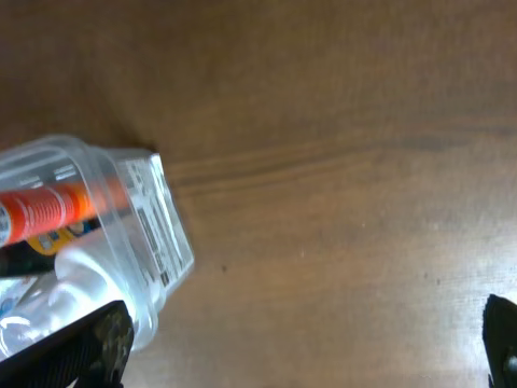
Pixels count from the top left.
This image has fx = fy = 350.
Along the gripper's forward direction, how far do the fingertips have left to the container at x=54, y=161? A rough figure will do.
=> About 5 in
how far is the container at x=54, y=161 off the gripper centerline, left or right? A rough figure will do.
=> Left by 5 in
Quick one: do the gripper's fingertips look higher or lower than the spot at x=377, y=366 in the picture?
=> Higher
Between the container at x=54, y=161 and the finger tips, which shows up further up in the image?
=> The container at x=54, y=161
